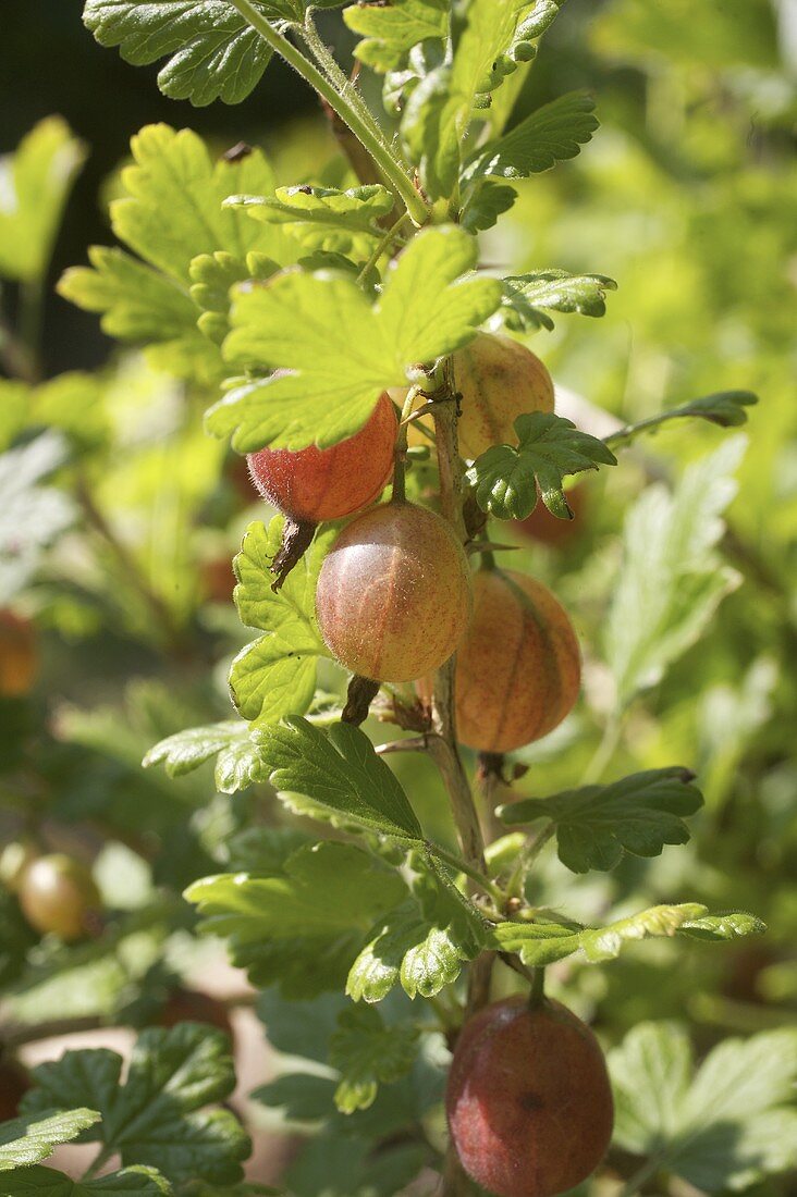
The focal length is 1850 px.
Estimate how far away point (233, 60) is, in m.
0.22
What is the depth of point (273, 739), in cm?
21.7
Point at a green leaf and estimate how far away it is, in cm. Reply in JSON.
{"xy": [346, 343], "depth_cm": 19.2}
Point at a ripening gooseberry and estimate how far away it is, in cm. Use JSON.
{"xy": [394, 593], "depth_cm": 20.3}
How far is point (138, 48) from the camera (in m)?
0.22
